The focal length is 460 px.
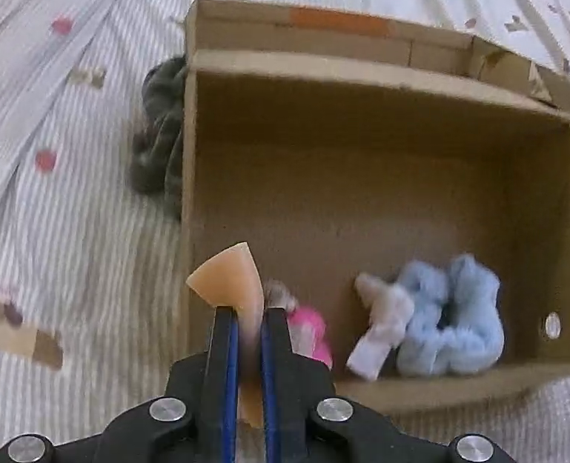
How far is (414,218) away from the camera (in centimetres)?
35.8

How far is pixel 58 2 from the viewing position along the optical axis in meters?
0.428

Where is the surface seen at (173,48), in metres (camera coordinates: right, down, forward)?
(-0.124, -0.206, 0.474)

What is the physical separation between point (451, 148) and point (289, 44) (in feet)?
0.581

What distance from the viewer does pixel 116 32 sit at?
469mm

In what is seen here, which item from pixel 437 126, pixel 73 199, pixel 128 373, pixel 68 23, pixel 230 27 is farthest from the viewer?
pixel 68 23

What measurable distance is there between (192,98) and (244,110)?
0.057 m

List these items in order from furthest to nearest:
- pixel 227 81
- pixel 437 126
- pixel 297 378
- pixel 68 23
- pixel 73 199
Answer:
pixel 68 23, pixel 73 199, pixel 437 126, pixel 227 81, pixel 297 378

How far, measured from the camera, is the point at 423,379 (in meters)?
0.297

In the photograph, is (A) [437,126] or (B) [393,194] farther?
(B) [393,194]

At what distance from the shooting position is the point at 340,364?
1.033 feet

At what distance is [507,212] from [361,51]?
0.676 ft

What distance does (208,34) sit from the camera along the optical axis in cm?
38.4

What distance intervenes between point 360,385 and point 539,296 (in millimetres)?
173

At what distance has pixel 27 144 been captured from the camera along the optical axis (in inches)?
14.13

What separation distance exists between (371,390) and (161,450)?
0.738 feet

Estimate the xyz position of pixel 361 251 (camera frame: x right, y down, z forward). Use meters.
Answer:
(0.058, 0.015, 0.343)

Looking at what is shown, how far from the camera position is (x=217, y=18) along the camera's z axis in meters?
0.380

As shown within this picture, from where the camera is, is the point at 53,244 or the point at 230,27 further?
the point at 230,27

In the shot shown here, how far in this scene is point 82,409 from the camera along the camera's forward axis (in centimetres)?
26.1

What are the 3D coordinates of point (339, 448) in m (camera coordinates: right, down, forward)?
(0.010, 0.038, 0.074)

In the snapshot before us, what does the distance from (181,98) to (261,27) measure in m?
0.112

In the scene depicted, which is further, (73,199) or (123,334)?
(73,199)
